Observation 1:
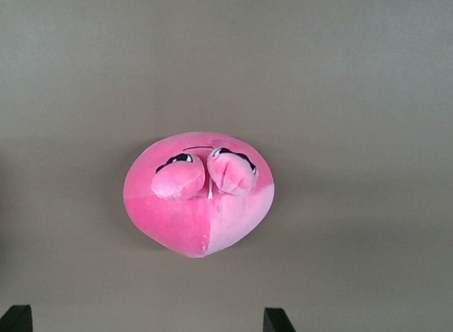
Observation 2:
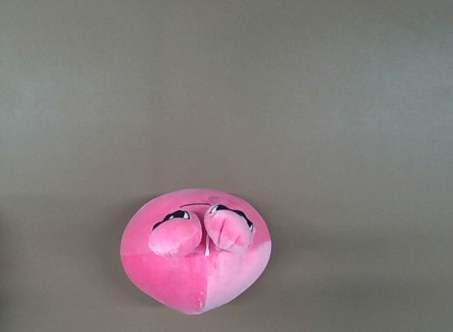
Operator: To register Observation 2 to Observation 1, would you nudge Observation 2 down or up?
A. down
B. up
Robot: B
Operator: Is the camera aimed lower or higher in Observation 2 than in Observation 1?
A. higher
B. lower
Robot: A
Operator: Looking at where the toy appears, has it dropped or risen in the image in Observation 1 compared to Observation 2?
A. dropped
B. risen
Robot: B
